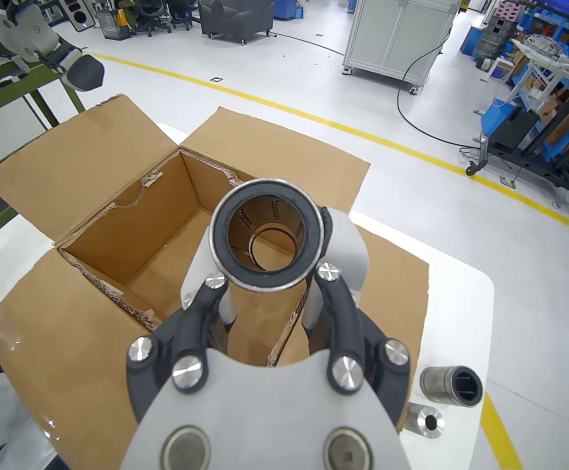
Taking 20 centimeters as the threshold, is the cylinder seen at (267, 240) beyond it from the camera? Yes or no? yes
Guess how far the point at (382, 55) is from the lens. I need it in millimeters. About 2177 millimeters.
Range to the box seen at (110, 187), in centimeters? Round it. Somewhere near 30 centimeters.
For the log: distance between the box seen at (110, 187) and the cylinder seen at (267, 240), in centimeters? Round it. Straight line: 28 centimeters.
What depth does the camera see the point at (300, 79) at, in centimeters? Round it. About 244 centimeters from the camera.
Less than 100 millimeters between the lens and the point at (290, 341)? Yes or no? no
